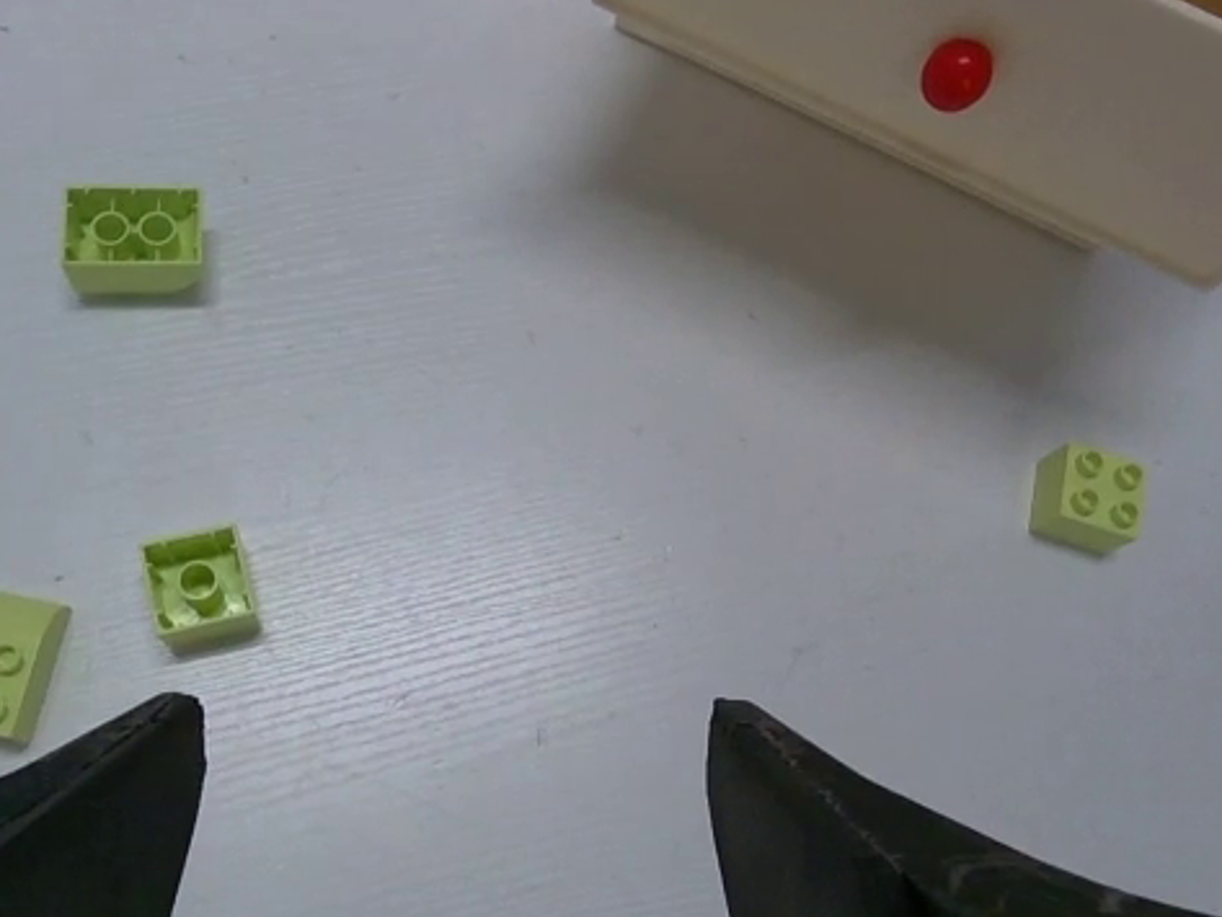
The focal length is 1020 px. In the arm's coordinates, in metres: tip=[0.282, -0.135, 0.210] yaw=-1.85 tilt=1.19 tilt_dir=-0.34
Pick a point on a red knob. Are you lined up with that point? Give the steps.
Red knob: pixel (957, 78)
Going straight down, the gripper lands at: (387, 833)
Offset right in the picture ≈ 0.149 m
Offset up in the picture ≈ 0.203 m
Picture right, in the arm's axes = (cos(yaw), sin(yaw)) = (cos(-1.85), sin(-1.85)) = (-0.276, -0.961)
Picture up, in the arm's axes = (-sin(yaw), cos(yaw)) = (0.961, -0.276)
Move = offset right * picture right + offset up * picture up = 0.149 * (-0.276, -0.961) + 0.203 * (0.961, -0.276) = (0.154, -0.199) m
Target = tip + move = (0.282, -0.135) + (0.154, -0.199) = (0.436, -0.334) m
Distance to move = sqrt(0.154^2 + (-0.199)^2) = 0.252 m
Lined up (within 0.02 m)? 0.252 >= 0.02, so no
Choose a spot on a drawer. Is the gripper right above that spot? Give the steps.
Drawer: pixel (1153, 125)
Going straight down, the gripper lands at: (387, 833)
Offset right in the picture ≈ 0.204 m
Offset up in the picture ≈ 0.189 m
Picture right, in the arm's axes = (cos(yaw), sin(yaw)) = (cos(-1.85), sin(-1.85)) = (-0.276, -0.961)
Picture up, in the arm's axes = (-sin(yaw), cos(yaw)) = (0.961, -0.276)
Move = offset right * picture right + offset up * picture up = 0.204 * (-0.276, -0.961) + 0.189 * (0.961, -0.276) = (0.125, -0.248) m
Target = tip + move = (0.282, -0.135) + (0.125, -0.248) = (0.407, -0.383) m
Distance to move = sqrt(0.125^2 + (-0.248)^2) = 0.278 m
Lined up (within 0.02 m)? 0.278 >= 0.02, so no
